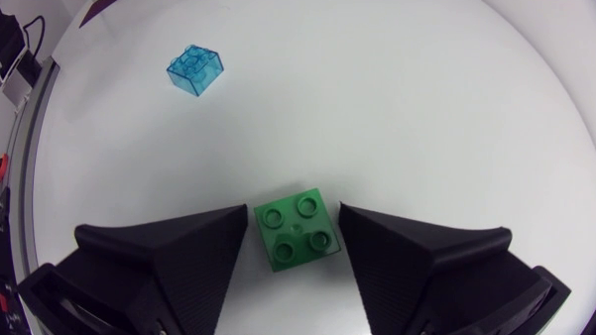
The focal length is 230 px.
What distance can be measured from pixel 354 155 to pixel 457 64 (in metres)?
0.159

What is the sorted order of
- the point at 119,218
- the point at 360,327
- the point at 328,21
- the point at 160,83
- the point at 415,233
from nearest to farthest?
the point at 415,233 → the point at 360,327 → the point at 119,218 → the point at 160,83 → the point at 328,21

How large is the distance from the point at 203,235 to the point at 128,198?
96mm

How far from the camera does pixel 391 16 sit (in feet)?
0.629

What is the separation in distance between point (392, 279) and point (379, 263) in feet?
0.036

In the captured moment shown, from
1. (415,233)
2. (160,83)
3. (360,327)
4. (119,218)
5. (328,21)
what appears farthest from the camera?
(328,21)

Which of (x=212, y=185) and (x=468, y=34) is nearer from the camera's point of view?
(x=212, y=185)

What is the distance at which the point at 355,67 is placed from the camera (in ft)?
0.521

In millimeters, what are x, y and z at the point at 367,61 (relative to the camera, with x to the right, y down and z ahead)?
(56, -84, 162)

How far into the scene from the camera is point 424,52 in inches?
6.67

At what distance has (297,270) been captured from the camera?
0.359ft

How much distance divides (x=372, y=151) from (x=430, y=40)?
6.29 inches

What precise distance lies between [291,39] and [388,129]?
11.4 cm

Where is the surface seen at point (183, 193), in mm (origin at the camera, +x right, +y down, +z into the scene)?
(-69, 17, 125)

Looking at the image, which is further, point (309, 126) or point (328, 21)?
point (328, 21)

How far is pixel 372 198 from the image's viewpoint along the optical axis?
12.2 centimetres

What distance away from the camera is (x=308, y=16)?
0.188 metres

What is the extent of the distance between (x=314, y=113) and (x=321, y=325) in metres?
0.127

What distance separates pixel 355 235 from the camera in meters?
0.104

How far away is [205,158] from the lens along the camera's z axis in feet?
0.437

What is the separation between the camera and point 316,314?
100 mm

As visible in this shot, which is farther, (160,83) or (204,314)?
(160,83)

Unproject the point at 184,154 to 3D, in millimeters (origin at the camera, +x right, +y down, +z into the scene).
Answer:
(-74, -8, 134)
